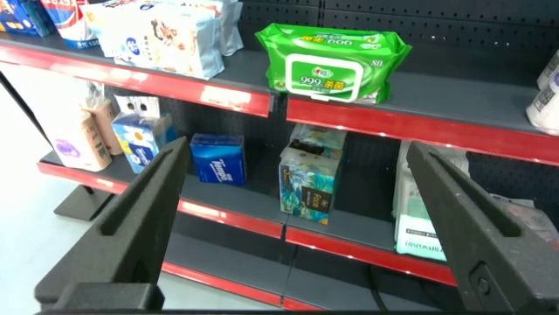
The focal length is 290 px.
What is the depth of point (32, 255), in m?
1.37
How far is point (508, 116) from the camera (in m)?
0.44
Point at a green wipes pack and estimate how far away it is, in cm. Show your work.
Location: (333, 64)
Opposite edges: (270, 60), (394, 69)
Size in pixels = sqrt((394 - 270)^2 + (69 - 60)^2) = 124 px
Real size ≈ 18.4 cm
Depth = focal length * real size / size in pixels = 290 * 18.4 / 124 = 43.0 cm
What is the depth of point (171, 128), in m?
0.81
